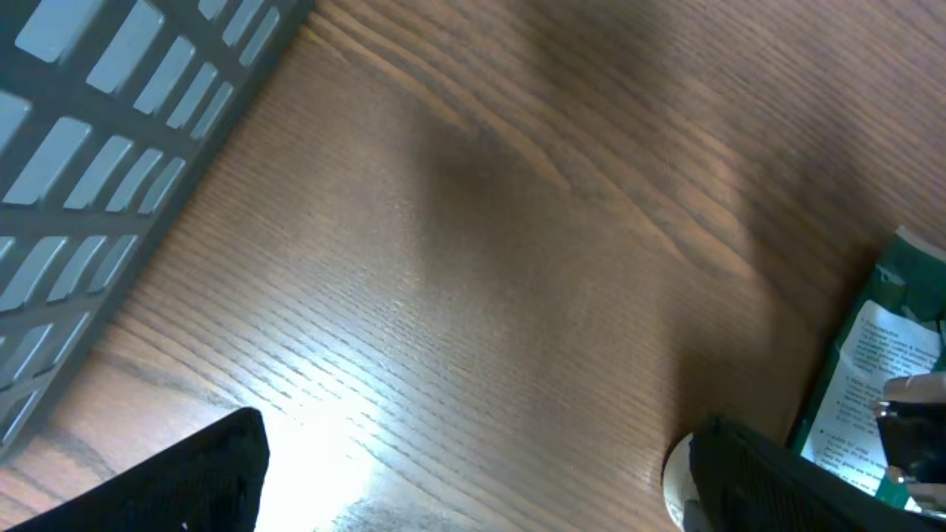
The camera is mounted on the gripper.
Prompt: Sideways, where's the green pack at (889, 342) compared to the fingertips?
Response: Close to 23.3 cm to the right.

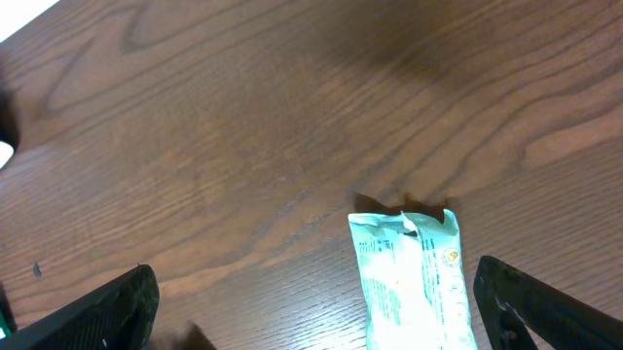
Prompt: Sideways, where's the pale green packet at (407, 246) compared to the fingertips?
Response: Close to 6.8 cm to the right.

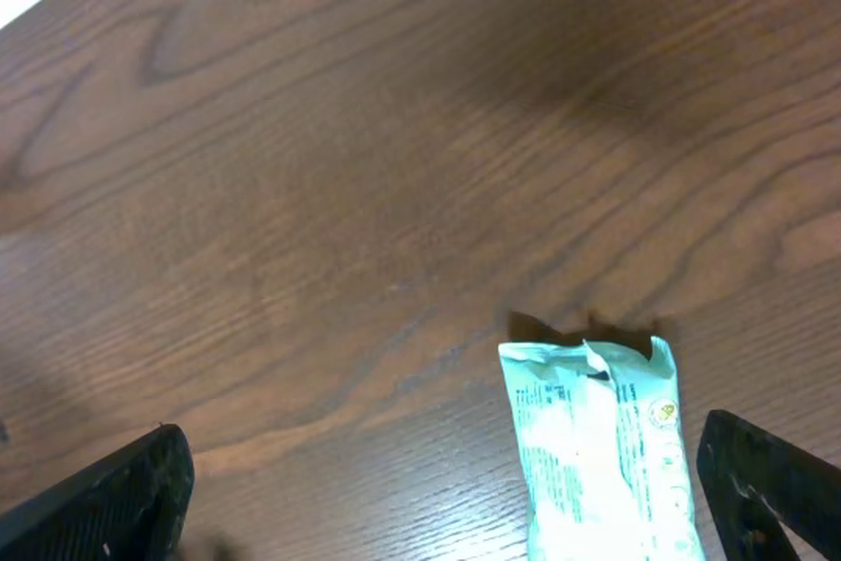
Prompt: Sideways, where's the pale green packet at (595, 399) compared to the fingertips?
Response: Close to 7.0 cm to the right.

